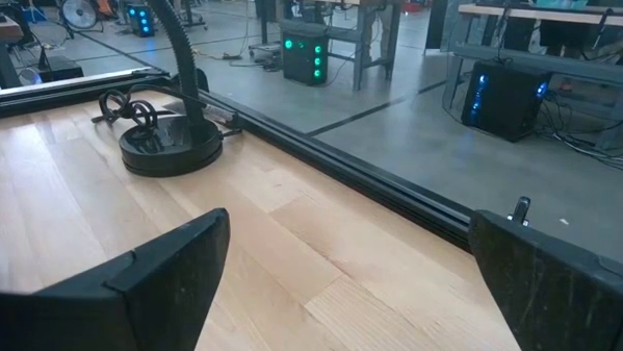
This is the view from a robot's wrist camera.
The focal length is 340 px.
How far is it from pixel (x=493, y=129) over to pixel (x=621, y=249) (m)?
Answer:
They're about 1.17 metres apart.
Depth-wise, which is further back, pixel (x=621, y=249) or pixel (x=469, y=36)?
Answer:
Farther: pixel (x=469, y=36)
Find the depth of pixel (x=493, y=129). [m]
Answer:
Depth: 2.40 metres.
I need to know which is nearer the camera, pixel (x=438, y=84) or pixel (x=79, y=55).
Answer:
Closer: pixel (x=438, y=84)
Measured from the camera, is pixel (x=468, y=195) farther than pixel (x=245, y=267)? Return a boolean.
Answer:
true
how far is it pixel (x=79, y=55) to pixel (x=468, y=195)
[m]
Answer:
Somewhere around 4.55 metres.
